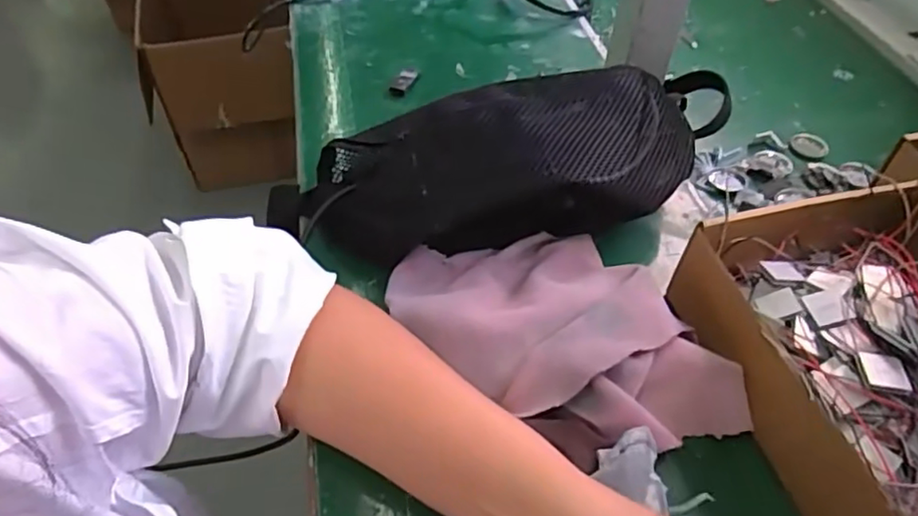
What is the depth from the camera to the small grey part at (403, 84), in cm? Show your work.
Edges: (414, 69), (392, 95)
Physical span parallel to the image plane ≈ 3.0 cm
Span in the image = sqrt((414 - 392)^2 + (95 - 69)^2) = 34 px
Focal length ≈ 620 px
Depth = focal length * physical span / span in the image = 620 * 3.0 / 34 = 54.7 cm
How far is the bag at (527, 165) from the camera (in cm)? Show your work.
Edges: (269, 202), (725, 124)
Physical span parallel to the image plane ≈ 31.8 cm
Span in the image = sqrt((725 - 269)^2 + (202 - 124)^2) = 463 px
Depth = focal length * physical span / span in the image = 620 * 31.8 / 463 = 42.6 cm
